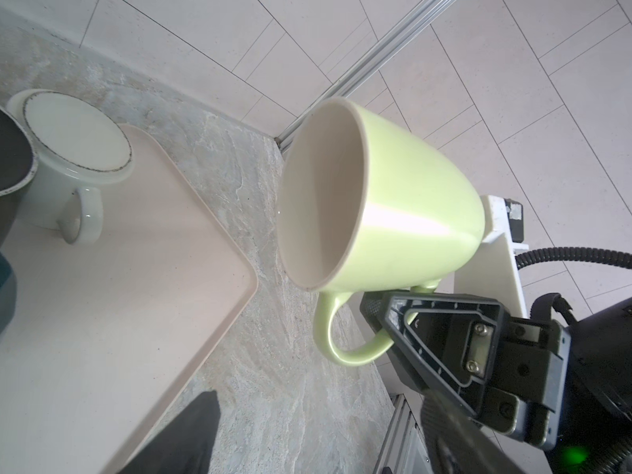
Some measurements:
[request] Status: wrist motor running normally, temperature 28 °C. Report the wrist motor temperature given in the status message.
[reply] 28 °C
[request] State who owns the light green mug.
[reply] I can't tell from the photo who owns the light green mug.
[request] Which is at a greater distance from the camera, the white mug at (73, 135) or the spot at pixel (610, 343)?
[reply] The white mug at (73, 135).
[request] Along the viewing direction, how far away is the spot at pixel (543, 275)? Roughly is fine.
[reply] 54 centimetres.
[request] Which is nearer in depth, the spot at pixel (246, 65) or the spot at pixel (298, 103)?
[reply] The spot at pixel (246, 65).
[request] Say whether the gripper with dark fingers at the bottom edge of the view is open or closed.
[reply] It is open.
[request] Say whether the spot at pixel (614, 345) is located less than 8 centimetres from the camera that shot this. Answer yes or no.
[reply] No.
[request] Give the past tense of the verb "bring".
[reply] The past tense of "bring" is "brought".
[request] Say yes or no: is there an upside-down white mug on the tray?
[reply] Yes, a white mug is upside down on the tray.
